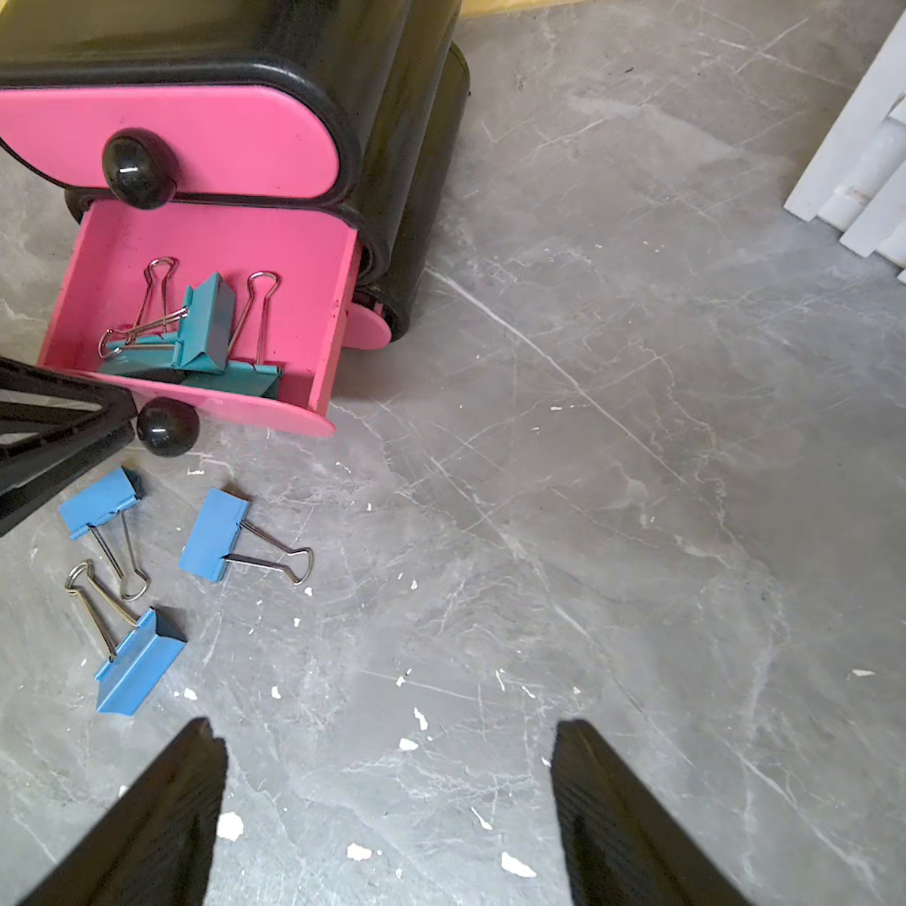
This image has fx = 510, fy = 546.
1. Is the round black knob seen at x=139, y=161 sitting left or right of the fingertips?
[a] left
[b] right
[a]
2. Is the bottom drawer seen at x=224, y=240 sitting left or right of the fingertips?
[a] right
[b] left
[b]
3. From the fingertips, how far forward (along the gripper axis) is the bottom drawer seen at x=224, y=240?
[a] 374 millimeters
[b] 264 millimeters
[b]
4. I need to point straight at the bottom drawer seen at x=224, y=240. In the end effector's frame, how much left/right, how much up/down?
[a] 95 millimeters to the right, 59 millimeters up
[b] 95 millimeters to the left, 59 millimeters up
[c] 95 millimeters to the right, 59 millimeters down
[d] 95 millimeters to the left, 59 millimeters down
[b]
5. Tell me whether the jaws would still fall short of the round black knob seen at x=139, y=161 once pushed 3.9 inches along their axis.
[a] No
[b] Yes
[b]
